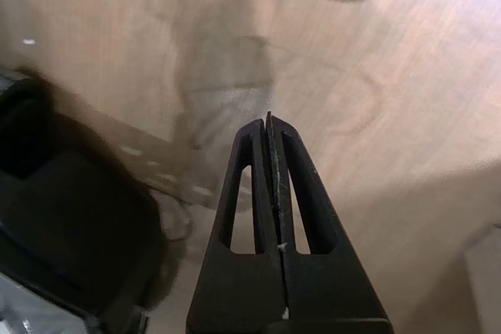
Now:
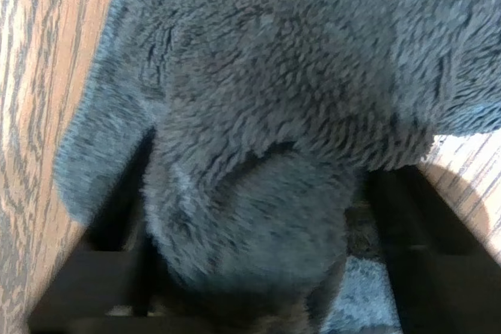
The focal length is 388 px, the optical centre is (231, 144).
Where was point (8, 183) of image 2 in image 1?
out of view
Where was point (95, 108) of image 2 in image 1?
out of view
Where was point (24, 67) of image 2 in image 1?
out of view
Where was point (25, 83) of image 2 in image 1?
out of view
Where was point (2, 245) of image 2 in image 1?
out of view
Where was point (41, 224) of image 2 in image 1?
out of view
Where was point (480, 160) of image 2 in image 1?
out of view
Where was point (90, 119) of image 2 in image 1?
out of view
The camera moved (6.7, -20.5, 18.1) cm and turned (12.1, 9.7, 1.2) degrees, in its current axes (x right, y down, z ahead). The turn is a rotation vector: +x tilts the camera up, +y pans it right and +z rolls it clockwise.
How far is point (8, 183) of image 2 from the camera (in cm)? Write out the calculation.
In image 1: out of view, so can't triangulate
Depth ≈ 15.4 cm
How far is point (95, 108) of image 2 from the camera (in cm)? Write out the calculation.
In image 1: out of view, so can't triangulate
Depth ≈ 10.6 cm
